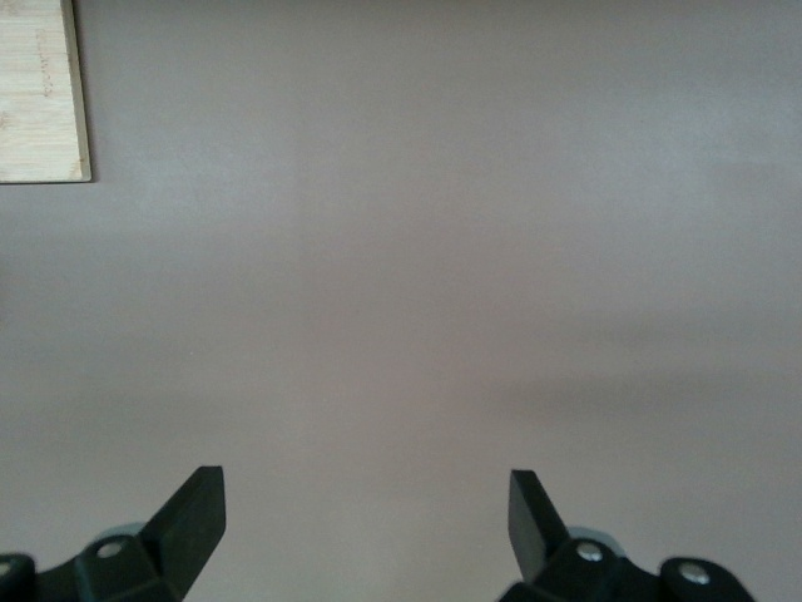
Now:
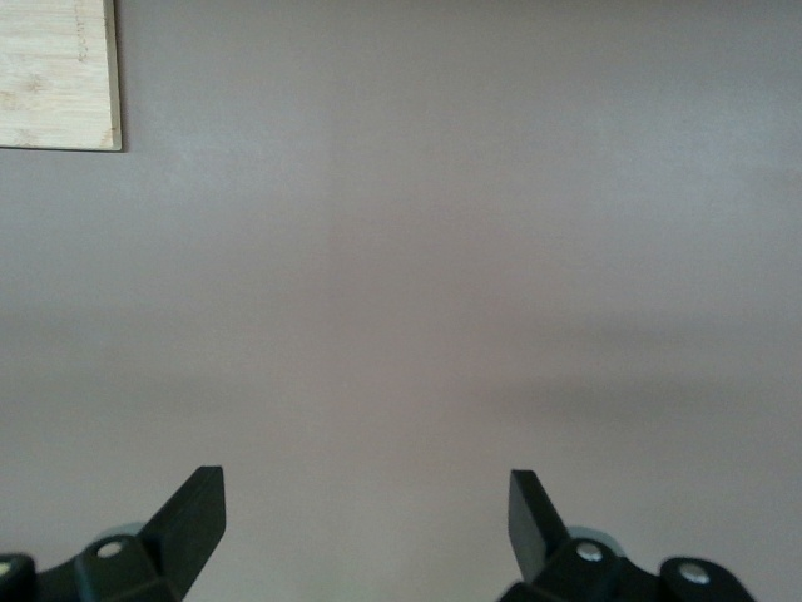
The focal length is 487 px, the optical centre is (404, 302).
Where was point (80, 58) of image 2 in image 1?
[46, 93]
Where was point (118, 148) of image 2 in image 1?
[87, 179]
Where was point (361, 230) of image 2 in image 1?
[330, 245]
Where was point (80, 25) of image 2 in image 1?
[44, 62]
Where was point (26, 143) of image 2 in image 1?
out of view
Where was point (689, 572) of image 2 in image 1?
on the gripper
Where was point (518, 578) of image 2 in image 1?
on the gripper
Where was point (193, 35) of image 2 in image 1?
[155, 65]
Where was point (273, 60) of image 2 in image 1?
[235, 85]
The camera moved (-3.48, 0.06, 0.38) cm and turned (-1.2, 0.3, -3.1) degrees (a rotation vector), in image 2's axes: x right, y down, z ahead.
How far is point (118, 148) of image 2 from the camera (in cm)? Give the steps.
Match in image 1: (87, 179)
Lens distortion: small
Corrected for the turn = (87, 179) rotated by (1.2, -0.3, 3.1) degrees = (89, 150)
Parallax in x = 89 - 118 = -29 px
Pixels from centre = 89 - 404 = -315 px
Depth = (focal length × move right - pixels from centre × move ahead) / parallax = (487 × (-3.48) - (-315) × 0.38) / (-29) = (-1694.76 - (-119.7)) / (-29) = -1575.06 / (-29) = 54.3 cm
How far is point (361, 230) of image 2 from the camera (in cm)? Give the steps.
Match in image 1: (330, 245)
Lens distortion: small
Corrected for the turn = (330, 245) rotated by (1.2, -0.3, 3.1) degrees = (331, 231)
Parallax in x = 331 - 361 = -30 px
Pixels from centre = 331 - 404 = -73 px
Depth = (focal length × move right - pixels from centre × move ahead) / parallax = (487 × (-3.48) - (-73) × 0.38) / (-30) = (-1694.76 - (-27.74)) / (-30) = -1667.02 / (-30) = 55.6 cm
